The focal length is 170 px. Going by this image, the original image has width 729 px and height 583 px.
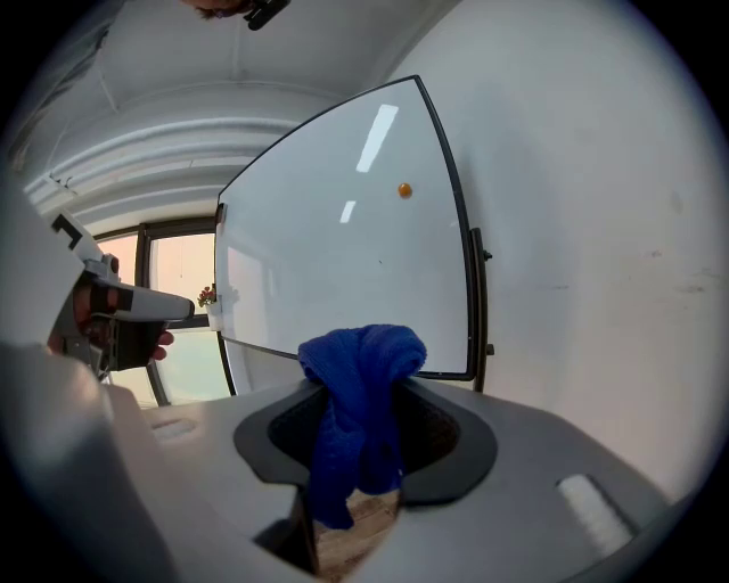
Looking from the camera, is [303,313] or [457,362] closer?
[457,362]

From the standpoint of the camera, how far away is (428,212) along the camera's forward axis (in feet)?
1.169

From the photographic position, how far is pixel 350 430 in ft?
0.283

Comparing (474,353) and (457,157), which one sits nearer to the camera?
(474,353)

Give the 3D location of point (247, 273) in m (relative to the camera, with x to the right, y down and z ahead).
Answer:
(-0.500, -0.072, 0.650)

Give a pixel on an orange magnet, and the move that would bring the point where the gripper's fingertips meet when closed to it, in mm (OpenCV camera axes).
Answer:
[403, 190], offset (100, -294, 268)

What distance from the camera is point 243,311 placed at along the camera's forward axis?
2.244 feet

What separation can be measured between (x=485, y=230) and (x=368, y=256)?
382 mm

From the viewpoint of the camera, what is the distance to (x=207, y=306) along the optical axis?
76.6 cm

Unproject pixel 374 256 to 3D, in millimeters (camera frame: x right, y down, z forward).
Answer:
(22, -83, 415)

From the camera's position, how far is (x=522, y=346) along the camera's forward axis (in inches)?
15.98

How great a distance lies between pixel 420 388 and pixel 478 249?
334mm

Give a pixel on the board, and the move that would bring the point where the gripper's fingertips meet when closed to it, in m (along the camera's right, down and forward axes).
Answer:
(342, 252), offset (-0.054, -0.156, 0.345)

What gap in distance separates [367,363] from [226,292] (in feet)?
3.254

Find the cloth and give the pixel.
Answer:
(358, 404)

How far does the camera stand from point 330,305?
475 mm

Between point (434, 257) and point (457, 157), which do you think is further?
point (457, 157)

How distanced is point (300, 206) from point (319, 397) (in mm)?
573

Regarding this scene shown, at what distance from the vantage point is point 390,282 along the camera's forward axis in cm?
40.2

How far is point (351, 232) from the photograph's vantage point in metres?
0.438
